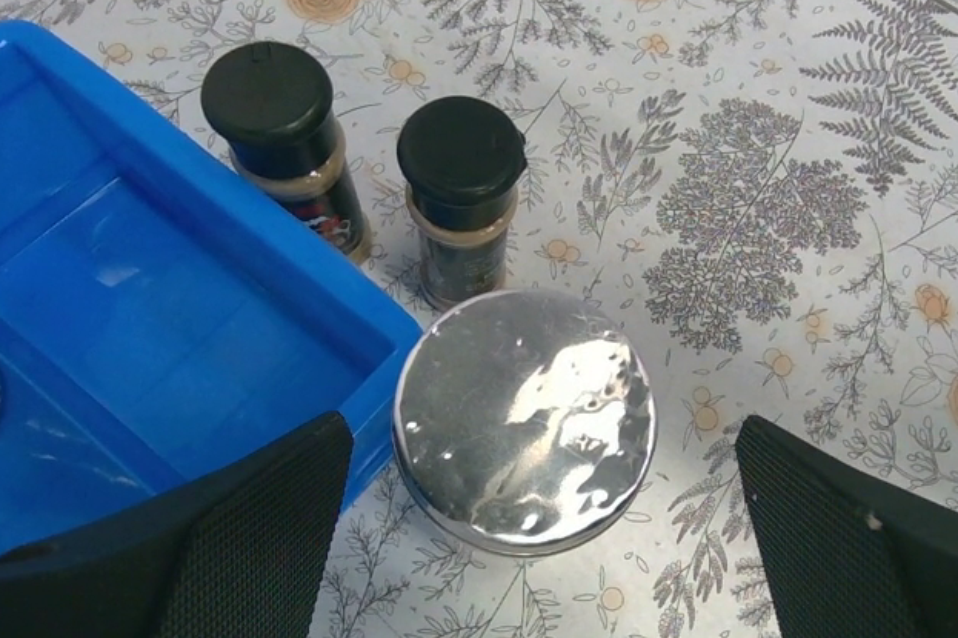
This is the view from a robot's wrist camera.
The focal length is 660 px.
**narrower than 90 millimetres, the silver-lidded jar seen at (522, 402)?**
Yep.

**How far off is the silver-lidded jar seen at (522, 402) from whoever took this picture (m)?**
0.140

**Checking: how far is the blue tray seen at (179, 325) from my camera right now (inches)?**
11.2

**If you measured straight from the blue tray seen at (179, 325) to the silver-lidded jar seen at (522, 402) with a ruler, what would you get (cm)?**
21.5

